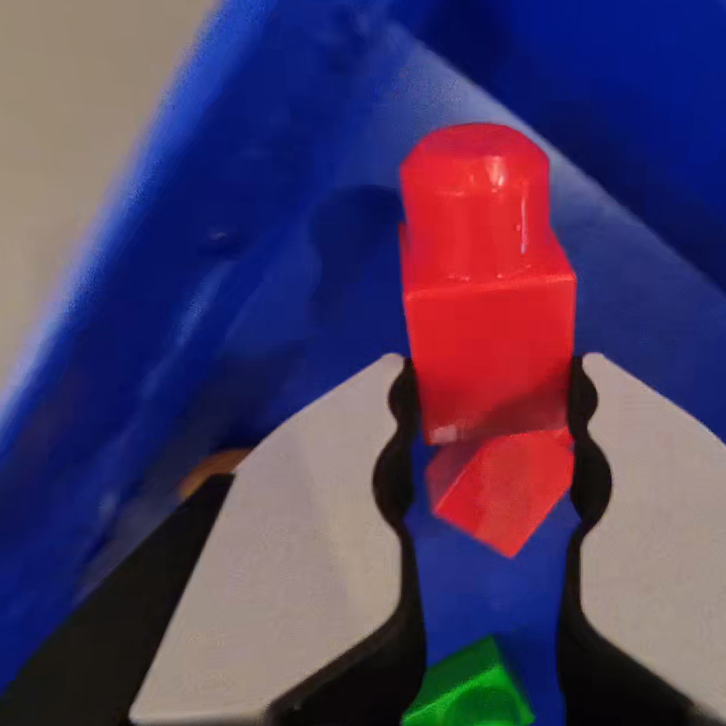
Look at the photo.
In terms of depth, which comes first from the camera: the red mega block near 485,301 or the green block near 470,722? The red mega block.
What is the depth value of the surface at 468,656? 22.4 cm.
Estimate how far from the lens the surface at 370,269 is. 19.9 cm.
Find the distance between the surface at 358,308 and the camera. 20.3 cm.
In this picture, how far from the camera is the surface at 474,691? 21.2 cm.
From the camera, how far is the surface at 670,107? 15.0 cm.
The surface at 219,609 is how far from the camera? 7.6 cm.
